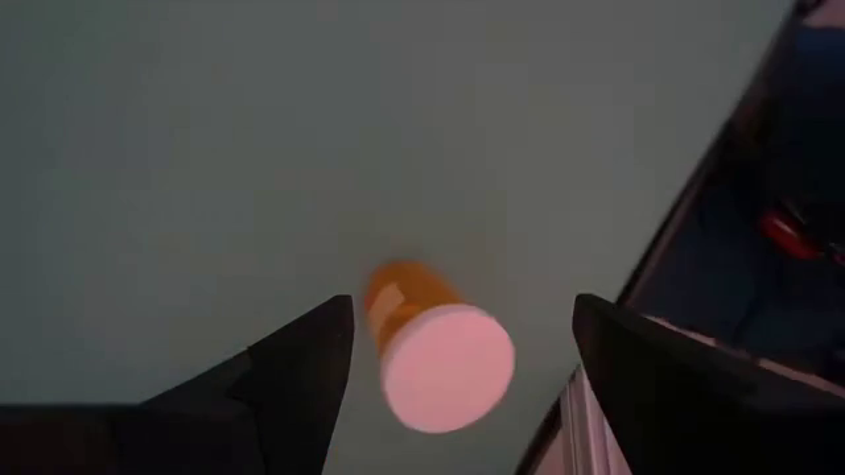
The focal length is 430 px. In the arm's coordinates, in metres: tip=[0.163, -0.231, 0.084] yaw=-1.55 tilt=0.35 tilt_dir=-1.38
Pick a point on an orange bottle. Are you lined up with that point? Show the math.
Orange bottle: at (429, 350)
Going straight down, the gripper lands at: (376, 225)
Gap right in the image: about 0.001 m
Gap up in the image: about -0.027 m
Image right, in the arm's axes = (cos(yaw), sin(yaw)) = (cos(-1.55), sin(-1.55)) = (0.021, -1.000)
Image up, in the arm's axes = (-sin(yaw), cos(yaw)) = (1.000, 0.021)
Move = gap right * image right + gap up * image up = 0.001 * (0.021, -1.000) + (-0.027) * (1.000, 0.021) = (-0.027, -0.002) m
Target = tip + move = (0.163, -0.231) + (-0.027, -0.002) = (0.136, -0.233) m
Distance to move = sqrt((-0.027)^2 + (-0.002)^2) = 0.027 m
Lined up (within 0.02 m)? 0.027 >= 0.02, so no
